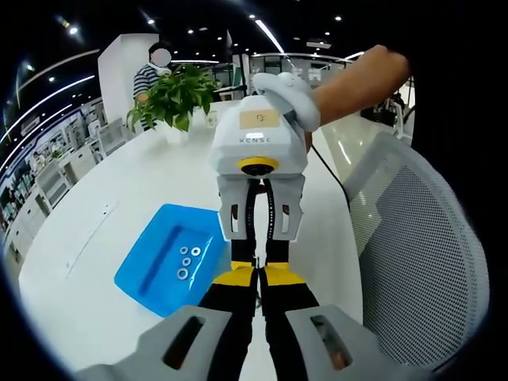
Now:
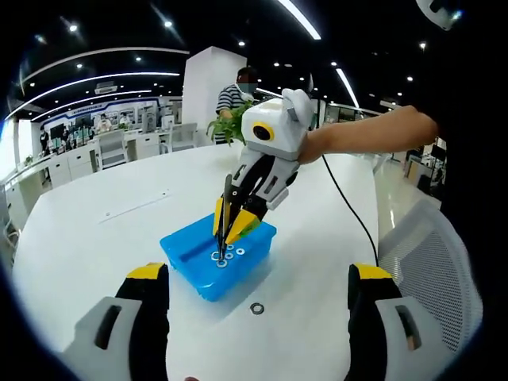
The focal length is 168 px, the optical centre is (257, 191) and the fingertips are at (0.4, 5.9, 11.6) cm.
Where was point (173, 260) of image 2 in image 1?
[134, 296]
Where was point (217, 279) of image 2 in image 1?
[184, 296]
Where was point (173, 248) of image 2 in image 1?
[130, 280]
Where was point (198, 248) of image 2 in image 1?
[154, 264]
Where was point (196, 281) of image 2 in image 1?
[164, 309]
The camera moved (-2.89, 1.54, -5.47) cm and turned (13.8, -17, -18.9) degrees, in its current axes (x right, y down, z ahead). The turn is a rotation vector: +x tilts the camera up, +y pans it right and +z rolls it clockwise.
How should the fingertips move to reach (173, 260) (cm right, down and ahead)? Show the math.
In image 1: (134, 296)
Lens distortion: too large to triangulate
Depth ≈ 19.7 cm
Right of the camera ≈ -11.6 cm
Down from the camera ≈ 9.7 cm
Offset = (right, down, depth) - fingertips = (-11.6, 9.7, 19.7) - (0.4, 5.9, 11.6) = (-12.0, 3.8, 8.1) cm
Between the fingers? no
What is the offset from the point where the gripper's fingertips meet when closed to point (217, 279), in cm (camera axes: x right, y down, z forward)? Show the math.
In image 1: (184, 296)
Lens distortion: too large to triangulate
Depth ≈ 18.2 cm
Right of the camera ≈ -5.0 cm
Down from the camera ≈ 11.0 cm
Offset = (right, down, depth) - fingertips = (-5.0, 11.0, 18.2) - (0.4, 5.9, 11.6) = (-5.4, 5.1, 6.6) cm
Between the fingers? no
